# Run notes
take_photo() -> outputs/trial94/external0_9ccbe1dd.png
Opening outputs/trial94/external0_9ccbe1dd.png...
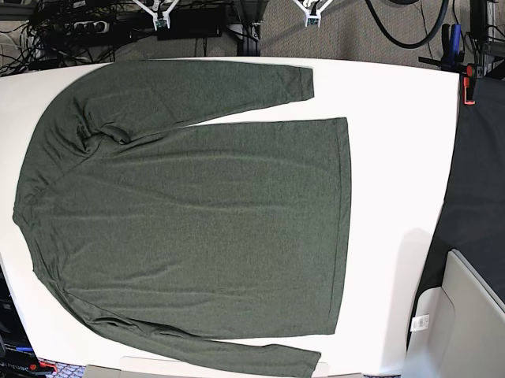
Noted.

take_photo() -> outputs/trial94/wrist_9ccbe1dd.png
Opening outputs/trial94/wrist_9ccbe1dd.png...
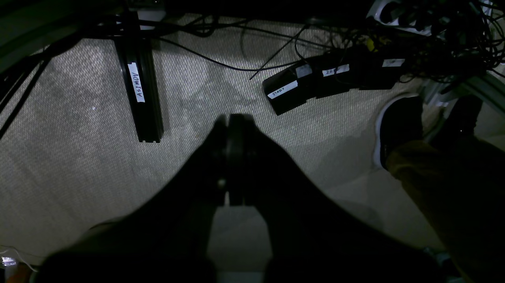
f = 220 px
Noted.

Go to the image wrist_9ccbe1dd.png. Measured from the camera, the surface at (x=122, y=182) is 701 mm away.
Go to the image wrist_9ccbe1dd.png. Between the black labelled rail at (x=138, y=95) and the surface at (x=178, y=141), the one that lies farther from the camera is the surface at (x=178, y=141).
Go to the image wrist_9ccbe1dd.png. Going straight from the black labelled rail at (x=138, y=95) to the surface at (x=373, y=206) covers 1032 mm.
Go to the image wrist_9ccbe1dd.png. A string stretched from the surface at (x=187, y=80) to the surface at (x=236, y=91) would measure 126 mm.
